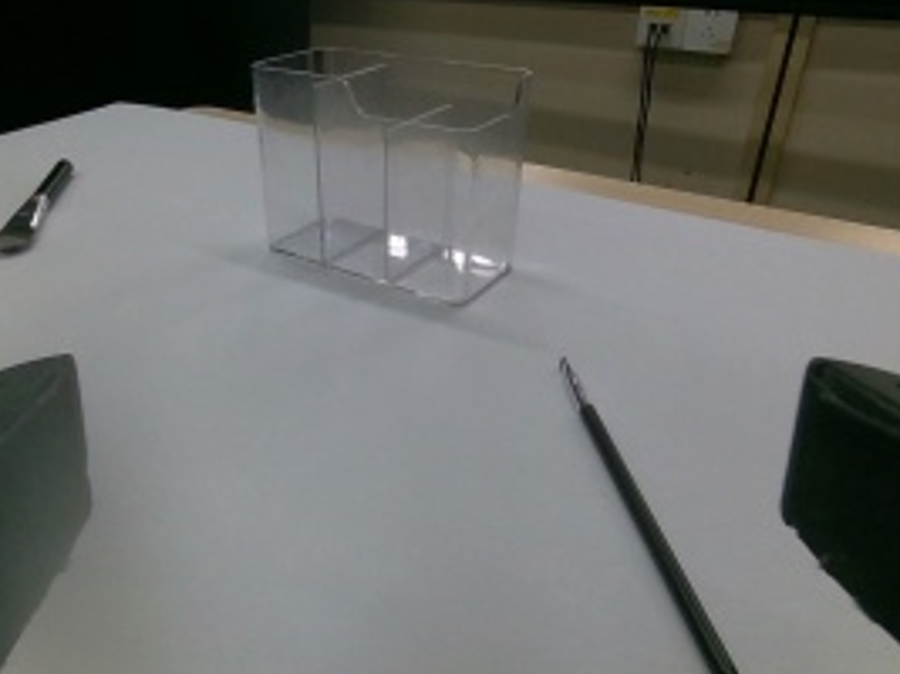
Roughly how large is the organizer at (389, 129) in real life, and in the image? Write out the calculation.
Physical span ≈ 13.1 cm
Opposite edges: (264, 160), (518, 189)
Apparent span = √((518 - 264)² + (189 - 160)²) = 256 px
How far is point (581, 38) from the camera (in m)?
1.495
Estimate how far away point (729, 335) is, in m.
0.321
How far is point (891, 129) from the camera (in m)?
1.287
